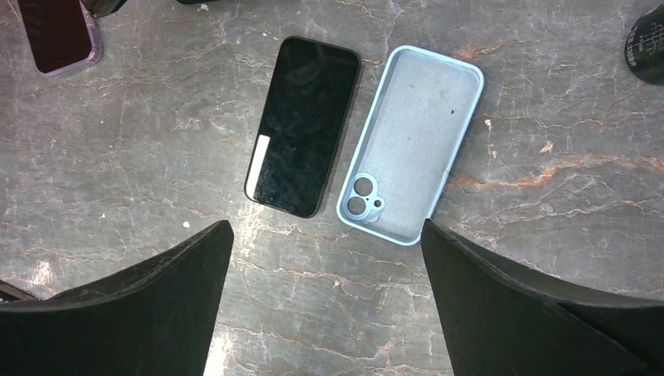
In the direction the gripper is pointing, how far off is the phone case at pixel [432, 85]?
Roughly 15.2 cm ahead of the tips.
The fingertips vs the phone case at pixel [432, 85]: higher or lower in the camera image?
The fingertips are lower in the camera image.
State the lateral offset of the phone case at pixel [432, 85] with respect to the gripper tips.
It comes to 8.5 cm to the right.
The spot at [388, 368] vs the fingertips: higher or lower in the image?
The spot at [388, 368] is lower in the image.
